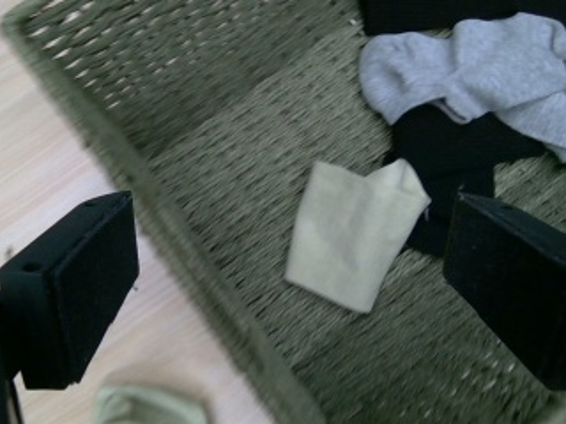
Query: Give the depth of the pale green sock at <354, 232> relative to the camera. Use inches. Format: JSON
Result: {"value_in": 9.4}
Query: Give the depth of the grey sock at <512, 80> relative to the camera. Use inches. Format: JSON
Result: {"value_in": 9.9}
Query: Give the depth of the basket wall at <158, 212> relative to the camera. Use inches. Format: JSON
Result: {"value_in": 6.4}
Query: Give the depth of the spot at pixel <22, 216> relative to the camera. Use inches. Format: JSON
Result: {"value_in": 10.3}
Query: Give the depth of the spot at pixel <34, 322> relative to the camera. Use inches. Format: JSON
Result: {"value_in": 2.6}
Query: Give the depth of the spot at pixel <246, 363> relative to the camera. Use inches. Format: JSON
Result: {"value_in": 5.6}
